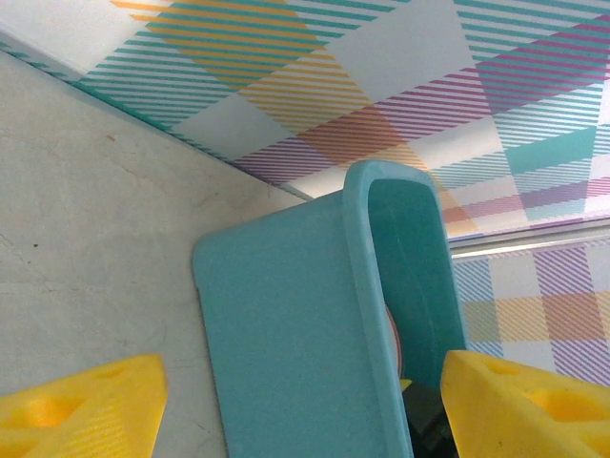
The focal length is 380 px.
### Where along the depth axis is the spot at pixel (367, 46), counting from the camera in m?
0.273 metres.

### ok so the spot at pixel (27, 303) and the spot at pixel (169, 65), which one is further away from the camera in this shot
Probably the spot at pixel (169, 65).

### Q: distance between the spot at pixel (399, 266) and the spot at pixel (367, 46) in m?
Looks like 0.243 metres.

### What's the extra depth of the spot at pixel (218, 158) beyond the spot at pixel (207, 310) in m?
0.097 metres.

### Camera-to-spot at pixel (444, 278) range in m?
Somewhere near 0.403 metres.

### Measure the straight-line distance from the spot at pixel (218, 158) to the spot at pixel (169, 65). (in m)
The distance is about 0.151 metres.

